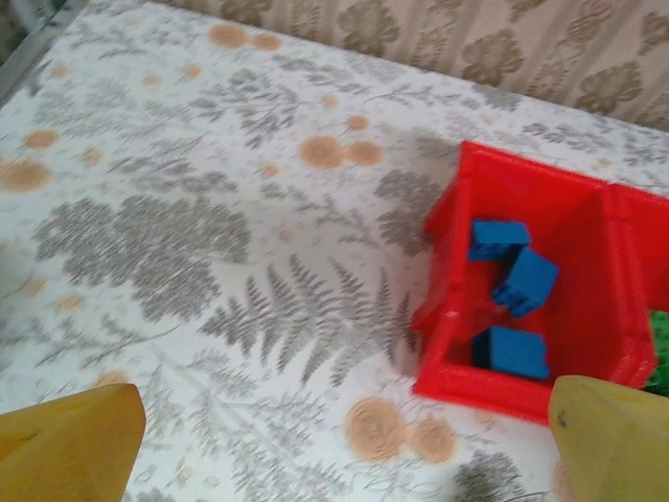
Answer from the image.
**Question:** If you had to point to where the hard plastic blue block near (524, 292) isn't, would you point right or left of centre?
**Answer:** left

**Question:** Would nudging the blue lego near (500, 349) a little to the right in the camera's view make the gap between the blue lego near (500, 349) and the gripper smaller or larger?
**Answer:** larger

